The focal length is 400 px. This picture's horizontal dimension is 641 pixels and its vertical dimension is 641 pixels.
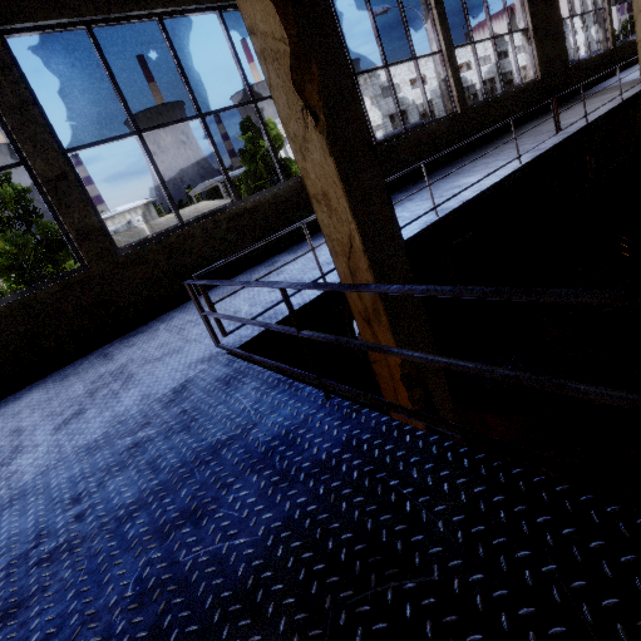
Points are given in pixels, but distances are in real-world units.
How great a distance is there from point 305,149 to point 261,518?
2.65 meters

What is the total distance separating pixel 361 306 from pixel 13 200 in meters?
19.0

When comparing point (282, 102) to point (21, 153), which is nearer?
point (282, 102)

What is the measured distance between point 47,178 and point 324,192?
3368mm

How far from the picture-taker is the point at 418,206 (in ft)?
18.7

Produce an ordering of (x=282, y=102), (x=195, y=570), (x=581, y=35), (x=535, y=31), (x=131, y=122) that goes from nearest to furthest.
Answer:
1. (x=195, y=570)
2. (x=282, y=102)
3. (x=131, y=122)
4. (x=535, y=31)
5. (x=581, y=35)

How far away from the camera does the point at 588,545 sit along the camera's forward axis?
1.09 meters

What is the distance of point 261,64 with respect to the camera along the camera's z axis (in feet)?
9.88

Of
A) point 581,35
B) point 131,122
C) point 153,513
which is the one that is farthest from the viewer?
point 581,35

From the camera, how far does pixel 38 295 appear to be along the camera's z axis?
14.7 feet

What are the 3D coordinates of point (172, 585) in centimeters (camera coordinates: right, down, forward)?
(-51, 90, 145)

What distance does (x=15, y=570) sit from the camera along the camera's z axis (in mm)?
1816

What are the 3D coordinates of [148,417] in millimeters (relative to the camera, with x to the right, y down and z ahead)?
(-1141, 630, 2700)

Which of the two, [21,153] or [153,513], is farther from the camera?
[21,153]

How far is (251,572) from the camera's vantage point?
1.38 m

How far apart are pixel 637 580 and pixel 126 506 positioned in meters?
1.92

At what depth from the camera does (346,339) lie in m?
1.71

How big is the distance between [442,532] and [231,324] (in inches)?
116

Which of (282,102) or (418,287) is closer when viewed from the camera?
(418,287)

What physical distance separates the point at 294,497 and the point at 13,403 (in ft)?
13.0

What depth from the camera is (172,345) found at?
12.9 ft

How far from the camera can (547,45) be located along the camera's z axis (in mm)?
10801

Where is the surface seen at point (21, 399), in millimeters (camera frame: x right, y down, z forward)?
(-3059, 795, 4138)
